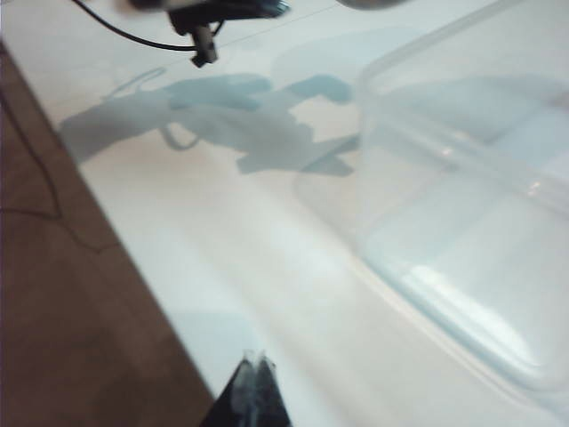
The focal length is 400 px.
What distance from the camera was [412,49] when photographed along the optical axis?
418 mm

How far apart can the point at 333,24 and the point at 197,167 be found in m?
0.283

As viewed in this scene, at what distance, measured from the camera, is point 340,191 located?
0.904 ft

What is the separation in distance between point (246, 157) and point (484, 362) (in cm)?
20.8

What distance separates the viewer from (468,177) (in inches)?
10.87

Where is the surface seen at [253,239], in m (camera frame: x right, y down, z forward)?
(-0.023, 0.016, 0.250)

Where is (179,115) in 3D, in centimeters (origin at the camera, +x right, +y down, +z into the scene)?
(-10.0, -8.8, 36.4)

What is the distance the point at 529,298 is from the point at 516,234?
0.045 metres

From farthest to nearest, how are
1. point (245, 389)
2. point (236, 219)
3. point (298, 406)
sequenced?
1. point (236, 219)
2. point (298, 406)
3. point (245, 389)

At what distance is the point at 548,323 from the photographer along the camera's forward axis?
19.6cm

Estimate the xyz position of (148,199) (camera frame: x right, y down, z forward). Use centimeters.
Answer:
(-10.0, -1.0, 28.6)

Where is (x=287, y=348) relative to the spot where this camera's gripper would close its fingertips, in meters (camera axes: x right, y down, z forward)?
(0.008, 0.021, 0.085)

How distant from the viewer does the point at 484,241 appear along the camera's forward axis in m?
0.235

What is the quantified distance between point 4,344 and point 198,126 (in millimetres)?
718

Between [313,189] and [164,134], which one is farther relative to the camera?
[164,134]

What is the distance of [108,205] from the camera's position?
0.284 metres

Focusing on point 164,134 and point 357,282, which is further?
point 164,134

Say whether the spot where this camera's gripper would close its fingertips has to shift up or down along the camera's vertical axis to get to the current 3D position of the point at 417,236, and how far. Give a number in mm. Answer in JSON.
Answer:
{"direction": "up", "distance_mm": 31}

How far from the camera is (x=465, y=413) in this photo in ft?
0.556

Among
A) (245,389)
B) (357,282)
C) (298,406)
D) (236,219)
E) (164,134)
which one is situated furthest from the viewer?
(164,134)

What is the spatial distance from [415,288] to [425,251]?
0.028 metres

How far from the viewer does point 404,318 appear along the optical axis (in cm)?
20.3

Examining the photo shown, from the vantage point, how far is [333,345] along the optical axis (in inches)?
7.71

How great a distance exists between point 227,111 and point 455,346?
26.7 centimetres

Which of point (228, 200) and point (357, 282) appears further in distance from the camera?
point (228, 200)

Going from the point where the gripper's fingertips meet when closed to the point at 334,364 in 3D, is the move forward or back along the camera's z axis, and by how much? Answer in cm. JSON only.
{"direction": "forward", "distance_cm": 7.8}

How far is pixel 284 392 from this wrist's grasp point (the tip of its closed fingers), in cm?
7.9
